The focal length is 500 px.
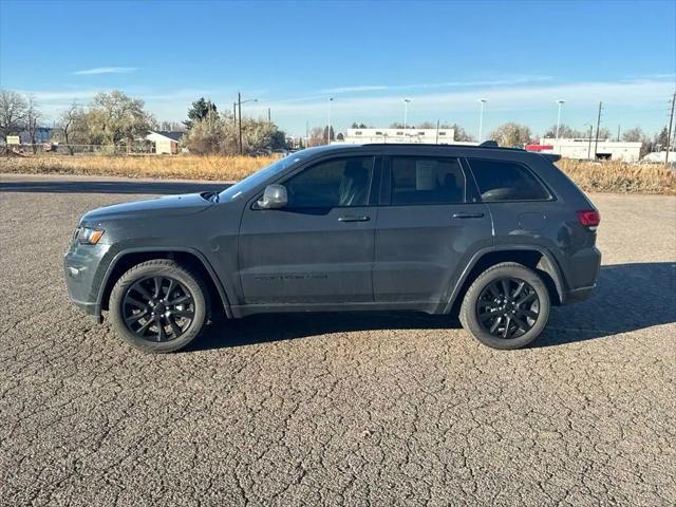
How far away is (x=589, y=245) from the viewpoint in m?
4.70

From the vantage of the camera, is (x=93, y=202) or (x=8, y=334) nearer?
(x=8, y=334)

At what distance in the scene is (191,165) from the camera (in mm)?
32938

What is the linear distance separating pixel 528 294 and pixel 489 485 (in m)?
2.31

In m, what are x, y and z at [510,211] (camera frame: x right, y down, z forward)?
(1.56, -0.38, 4.55)

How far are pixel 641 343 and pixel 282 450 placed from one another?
12.3 ft

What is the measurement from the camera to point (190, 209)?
14.1 feet

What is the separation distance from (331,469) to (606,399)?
7.29 feet

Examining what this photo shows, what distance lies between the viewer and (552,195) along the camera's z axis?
184 inches

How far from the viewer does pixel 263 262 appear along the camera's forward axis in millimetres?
4324

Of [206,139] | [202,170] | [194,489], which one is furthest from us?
[206,139]

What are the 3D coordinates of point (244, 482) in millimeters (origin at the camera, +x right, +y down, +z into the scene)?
(-506, 1239, 2727)

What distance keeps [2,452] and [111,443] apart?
59cm

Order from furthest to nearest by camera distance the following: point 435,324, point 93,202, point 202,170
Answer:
point 202,170
point 93,202
point 435,324

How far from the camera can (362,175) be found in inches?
178

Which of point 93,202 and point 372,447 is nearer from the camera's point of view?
point 372,447

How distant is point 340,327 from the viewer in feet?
16.7

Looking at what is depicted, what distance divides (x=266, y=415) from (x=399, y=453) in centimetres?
95

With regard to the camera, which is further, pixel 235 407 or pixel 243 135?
pixel 243 135

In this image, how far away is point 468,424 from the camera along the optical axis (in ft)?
11.0

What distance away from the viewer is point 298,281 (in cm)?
437

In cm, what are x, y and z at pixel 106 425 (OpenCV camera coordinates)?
(-149, 111, 324)

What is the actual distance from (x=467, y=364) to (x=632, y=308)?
2886 millimetres
